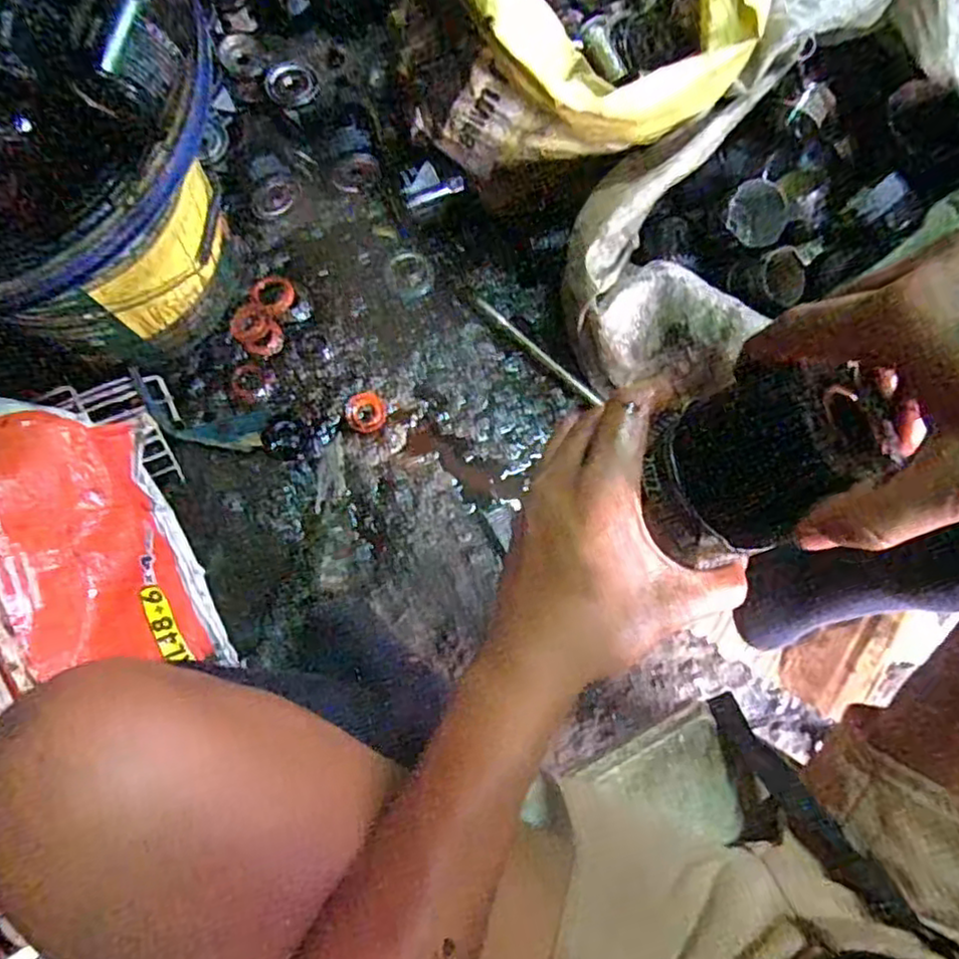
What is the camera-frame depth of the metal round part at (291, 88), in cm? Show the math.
Edge pixels: (263, 85), (318, 85)
Real size across the view ≈ 6.8 cm
Size in the image = 318 - 263 = 55 px
Focal length ≈ 690 px
Distance = focal length × real size / size in the image = 690 × 6.8 / 55 = 85.3 cm
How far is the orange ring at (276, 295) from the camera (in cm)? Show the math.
Edge pixels: (249, 294), (296, 294)
Real size across the view ≈ 5.9 cm
Size in the image = 296 - 249 = 47 px
Distance = focal length × real size / size in the image = 690 × 5.9 / 47 = 86.6 cm
